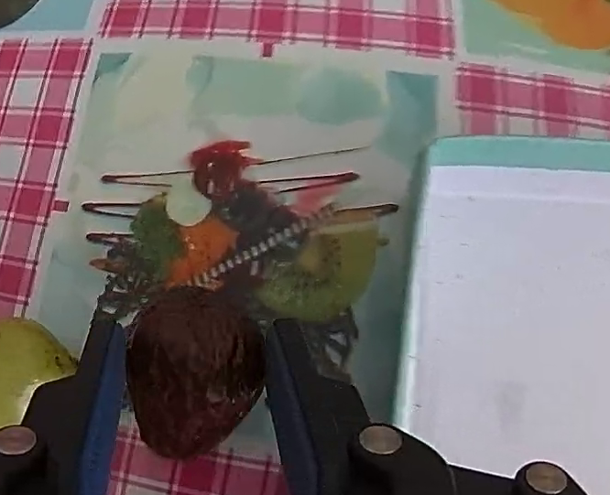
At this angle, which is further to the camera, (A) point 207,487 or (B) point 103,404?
(A) point 207,487

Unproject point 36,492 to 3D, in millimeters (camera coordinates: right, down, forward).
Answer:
(-36, 36, 67)

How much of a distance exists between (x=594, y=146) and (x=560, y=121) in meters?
0.034

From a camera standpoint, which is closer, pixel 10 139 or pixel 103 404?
pixel 103 404

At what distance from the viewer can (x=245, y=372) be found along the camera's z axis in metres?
0.122

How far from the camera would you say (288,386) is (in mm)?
97

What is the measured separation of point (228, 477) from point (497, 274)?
0.304ft

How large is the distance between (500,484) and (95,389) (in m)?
0.068

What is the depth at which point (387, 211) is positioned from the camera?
164mm

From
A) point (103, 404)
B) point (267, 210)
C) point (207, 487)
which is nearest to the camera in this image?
point (103, 404)

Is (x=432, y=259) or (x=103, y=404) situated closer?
(x=103, y=404)

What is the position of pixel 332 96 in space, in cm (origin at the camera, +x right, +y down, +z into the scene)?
(1.0, -4.7, 17.1)

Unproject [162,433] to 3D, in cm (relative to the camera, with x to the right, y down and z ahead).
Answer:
(-3.0, 4.2, 11.8)

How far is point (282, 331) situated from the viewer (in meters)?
0.112

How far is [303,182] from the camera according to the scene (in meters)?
0.166

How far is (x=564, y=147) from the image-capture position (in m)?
0.137

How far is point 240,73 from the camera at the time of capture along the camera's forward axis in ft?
0.569

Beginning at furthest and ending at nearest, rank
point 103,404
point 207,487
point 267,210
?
point 267,210 > point 207,487 > point 103,404

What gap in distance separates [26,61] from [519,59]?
0.174 m

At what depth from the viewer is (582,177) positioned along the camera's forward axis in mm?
148

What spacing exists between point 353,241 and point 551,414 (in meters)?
0.078

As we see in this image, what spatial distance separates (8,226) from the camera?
16.2 centimetres

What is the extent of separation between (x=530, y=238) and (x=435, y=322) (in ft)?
0.125
